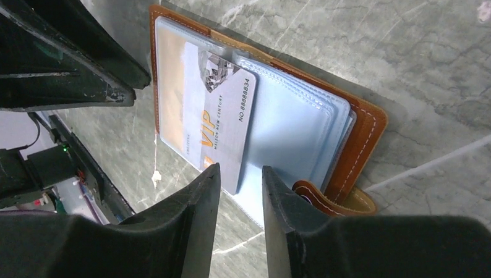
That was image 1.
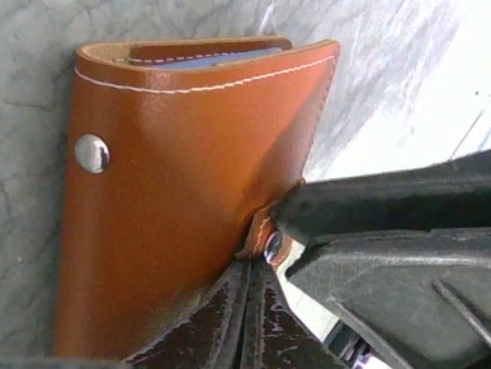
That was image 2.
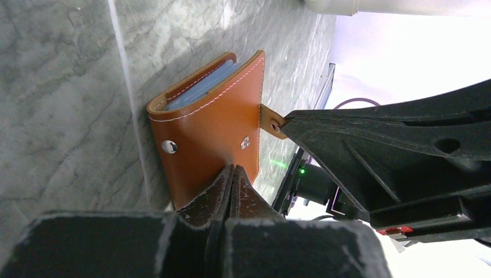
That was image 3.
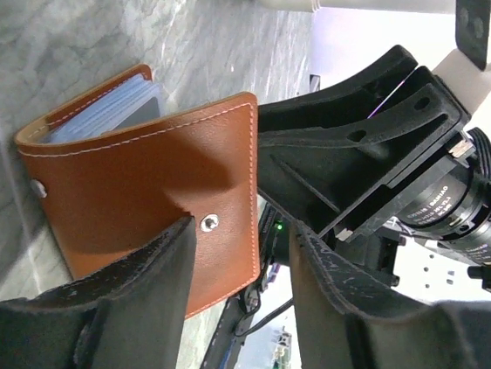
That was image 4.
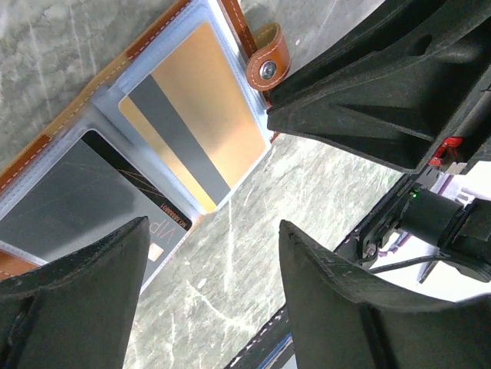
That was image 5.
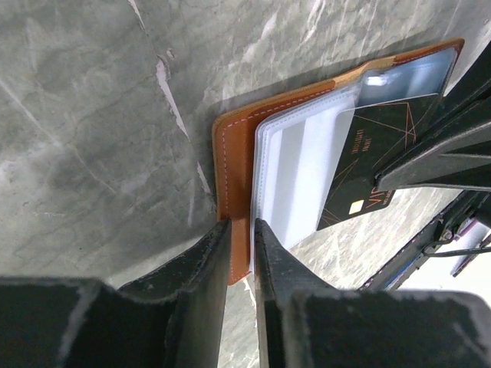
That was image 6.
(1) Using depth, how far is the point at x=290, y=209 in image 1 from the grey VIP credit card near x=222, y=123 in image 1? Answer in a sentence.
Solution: Measured in 3D, the distance from the point at x=290, y=209 in image 1 to the grey VIP credit card near x=222, y=123 in image 1 is 84mm.
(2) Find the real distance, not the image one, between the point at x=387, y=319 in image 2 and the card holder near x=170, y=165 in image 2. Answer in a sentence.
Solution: The direct distance between the point at x=387, y=319 in image 2 and the card holder near x=170, y=165 in image 2 works out to 77mm.
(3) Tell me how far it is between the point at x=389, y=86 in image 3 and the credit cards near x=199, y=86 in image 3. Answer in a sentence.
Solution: In the real scene, the point at x=389, y=86 in image 3 and the credit cards near x=199, y=86 in image 3 are separated by 566mm, point to point.
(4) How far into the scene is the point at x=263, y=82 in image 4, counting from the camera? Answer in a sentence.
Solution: The point at x=263, y=82 in image 4 is at a depth of 348mm.
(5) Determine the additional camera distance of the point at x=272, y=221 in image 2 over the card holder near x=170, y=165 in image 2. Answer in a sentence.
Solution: The camera's distance to the point at x=272, y=221 in image 2 is greater than its distance to the card holder near x=170, y=165 in image 2 by 40mm.
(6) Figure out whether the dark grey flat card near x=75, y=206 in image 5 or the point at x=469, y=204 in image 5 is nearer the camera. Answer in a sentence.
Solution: Of the point at x=469, y=204 in image 5 and the dark grey flat card near x=75, y=206 in image 5, the one in front from the camera's view is the dark grey flat card near x=75, y=206 in image 5.
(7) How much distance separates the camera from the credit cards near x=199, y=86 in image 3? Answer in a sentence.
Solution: The credit cards near x=199, y=86 in image 3 appears at a camera distance of 117mm.
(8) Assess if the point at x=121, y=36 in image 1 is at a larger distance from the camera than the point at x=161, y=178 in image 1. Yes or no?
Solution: No.
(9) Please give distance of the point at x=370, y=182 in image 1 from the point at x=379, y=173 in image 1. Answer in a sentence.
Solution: The distance of the point at x=370, y=182 in image 1 from the point at x=379, y=173 in image 1 is about 6mm.
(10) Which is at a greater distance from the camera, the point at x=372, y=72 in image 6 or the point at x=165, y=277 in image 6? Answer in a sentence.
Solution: Of the point at x=372, y=72 in image 6 and the point at x=165, y=277 in image 6, the more remote from the camera is the point at x=372, y=72 in image 6.
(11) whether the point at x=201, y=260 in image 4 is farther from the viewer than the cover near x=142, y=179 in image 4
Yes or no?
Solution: Yes.
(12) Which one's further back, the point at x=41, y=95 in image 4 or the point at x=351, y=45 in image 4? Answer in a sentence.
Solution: Between the point at x=41, y=95 in image 4 and the point at x=351, y=45 in image 4, the more distant from the lens is the point at x=351, y=45 in image 4.
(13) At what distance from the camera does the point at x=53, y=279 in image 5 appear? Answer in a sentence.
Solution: Seen from the camera, the point at x=53, y=279 in image 5 lies at a depth of 77mm.
